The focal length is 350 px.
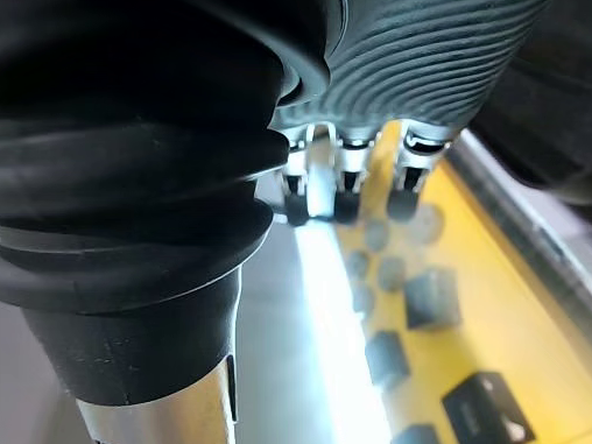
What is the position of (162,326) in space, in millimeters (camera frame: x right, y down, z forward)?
(-27, 21, 69)

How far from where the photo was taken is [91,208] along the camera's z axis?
5.5 centimetres

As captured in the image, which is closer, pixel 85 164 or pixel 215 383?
pixel 85 164

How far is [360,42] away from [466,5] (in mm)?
20

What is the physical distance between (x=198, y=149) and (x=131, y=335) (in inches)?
1.51

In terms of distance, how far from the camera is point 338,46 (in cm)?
7.7

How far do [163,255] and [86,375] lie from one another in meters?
0.032

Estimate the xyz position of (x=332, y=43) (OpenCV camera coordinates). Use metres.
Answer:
(0.007, -0.035, 0.074)

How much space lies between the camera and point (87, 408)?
0.242 feet

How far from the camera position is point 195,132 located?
0.190ft

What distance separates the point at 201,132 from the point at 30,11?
0.024m

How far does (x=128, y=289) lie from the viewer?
0.061m

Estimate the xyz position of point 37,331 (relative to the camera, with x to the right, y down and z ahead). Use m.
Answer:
(-0.050, 0.021, 0.067)

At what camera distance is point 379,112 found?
0.099m

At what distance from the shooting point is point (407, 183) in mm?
152

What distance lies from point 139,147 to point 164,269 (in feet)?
0.069

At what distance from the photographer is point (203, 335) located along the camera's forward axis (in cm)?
7.5

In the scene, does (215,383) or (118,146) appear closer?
(118,146)

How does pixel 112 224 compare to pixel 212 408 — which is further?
pixel 212 408

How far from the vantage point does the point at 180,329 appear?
0.232ft
